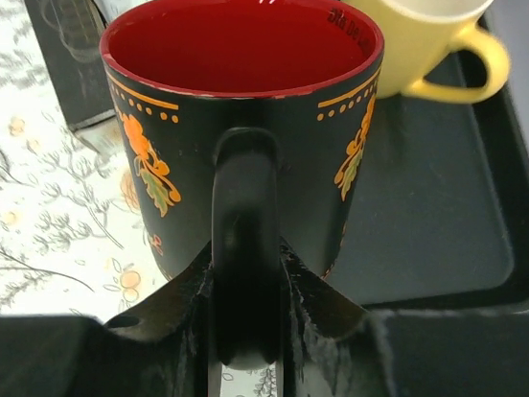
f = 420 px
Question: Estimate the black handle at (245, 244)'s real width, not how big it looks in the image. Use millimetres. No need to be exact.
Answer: 16 millimetres

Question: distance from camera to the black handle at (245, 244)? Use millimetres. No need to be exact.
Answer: 99 millimetres

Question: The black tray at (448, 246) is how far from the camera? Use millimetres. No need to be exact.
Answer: 286 millimetres

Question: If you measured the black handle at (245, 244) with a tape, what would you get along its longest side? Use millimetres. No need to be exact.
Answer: 67 millimetres

